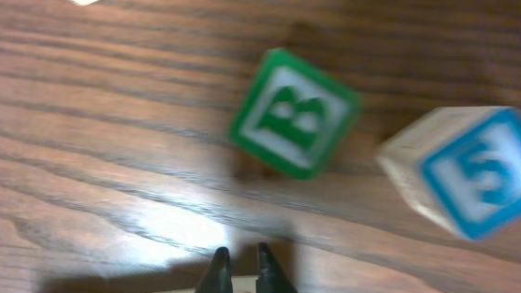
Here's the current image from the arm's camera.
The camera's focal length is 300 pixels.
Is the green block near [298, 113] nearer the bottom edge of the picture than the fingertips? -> no
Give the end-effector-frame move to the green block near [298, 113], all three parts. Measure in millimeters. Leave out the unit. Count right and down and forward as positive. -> [+19, -46, +15]
